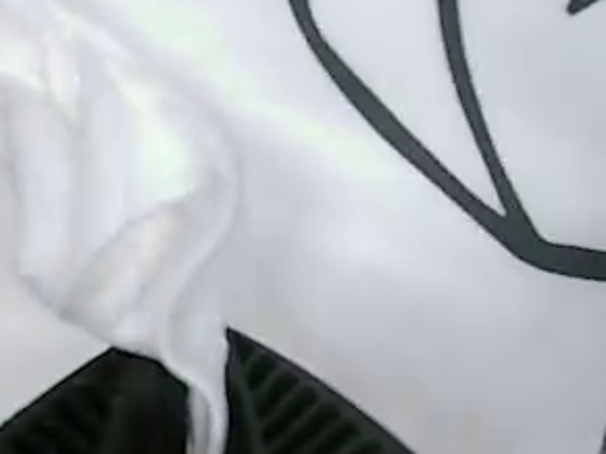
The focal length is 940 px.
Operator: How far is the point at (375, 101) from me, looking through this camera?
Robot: It's 130 millimeters away.
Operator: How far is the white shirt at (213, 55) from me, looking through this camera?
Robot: It's 126 millimeters away.
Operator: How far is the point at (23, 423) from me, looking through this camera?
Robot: It's 109 millimeters away.
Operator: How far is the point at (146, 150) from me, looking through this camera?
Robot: It's 129 millimeters away.
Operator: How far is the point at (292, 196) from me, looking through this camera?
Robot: It's 134 millimeters away.
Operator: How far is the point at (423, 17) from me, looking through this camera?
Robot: It's 125 millimeters away.
